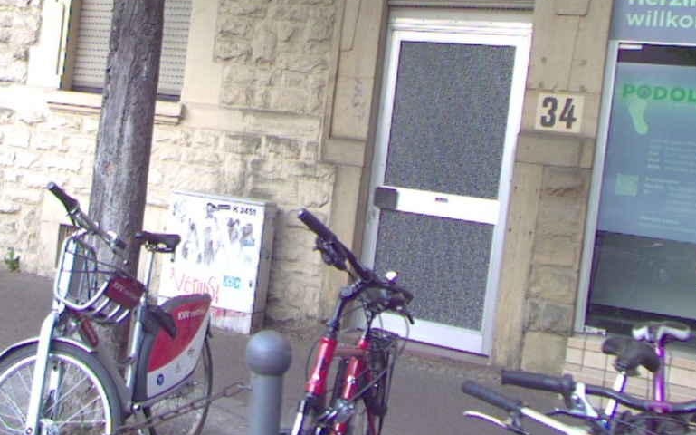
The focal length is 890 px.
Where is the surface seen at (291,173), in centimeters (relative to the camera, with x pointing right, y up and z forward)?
(-46, 34, 713)

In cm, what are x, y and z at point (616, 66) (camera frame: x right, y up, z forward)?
(183, 102, 668)

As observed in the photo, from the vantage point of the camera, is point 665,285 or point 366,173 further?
point 665,285

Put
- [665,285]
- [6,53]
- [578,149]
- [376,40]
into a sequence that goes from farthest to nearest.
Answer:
[665,285] > [6,53] > [376,40] > [578,149]

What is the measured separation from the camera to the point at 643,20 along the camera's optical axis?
6.64 metres

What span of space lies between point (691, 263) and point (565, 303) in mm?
2311

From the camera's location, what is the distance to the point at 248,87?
287 inches

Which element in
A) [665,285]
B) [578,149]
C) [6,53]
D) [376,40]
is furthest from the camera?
[665,285]

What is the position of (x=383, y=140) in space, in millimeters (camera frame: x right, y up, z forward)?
(252, 583, 7212)

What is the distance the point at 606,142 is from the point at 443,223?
1.26 metres

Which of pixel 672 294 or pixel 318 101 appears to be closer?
pixel 318 101

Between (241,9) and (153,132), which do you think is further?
(241,9)

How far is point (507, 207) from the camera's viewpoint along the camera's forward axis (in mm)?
6938

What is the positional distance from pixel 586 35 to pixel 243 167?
8.83ft

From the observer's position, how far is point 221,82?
7.34 metres

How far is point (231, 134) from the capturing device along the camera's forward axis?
7265 mm

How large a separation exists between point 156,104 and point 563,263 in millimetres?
3572

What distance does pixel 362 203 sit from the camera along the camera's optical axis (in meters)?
7.05

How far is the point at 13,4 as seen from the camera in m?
7.72

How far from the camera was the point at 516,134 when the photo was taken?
22.6 feet

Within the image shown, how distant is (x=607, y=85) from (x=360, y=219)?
1.96 meters

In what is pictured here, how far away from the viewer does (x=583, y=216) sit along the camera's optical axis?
6512 millimetres

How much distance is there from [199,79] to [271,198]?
1.17m
